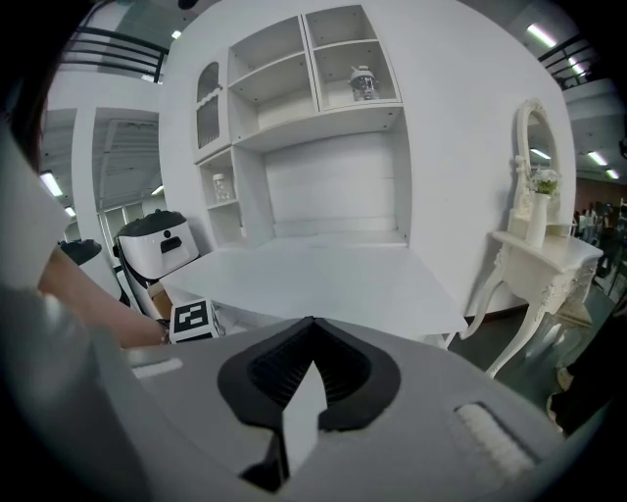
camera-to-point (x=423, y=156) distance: 14.4 inches
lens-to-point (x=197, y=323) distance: 6.7 inches
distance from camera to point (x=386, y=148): 22.1 inches
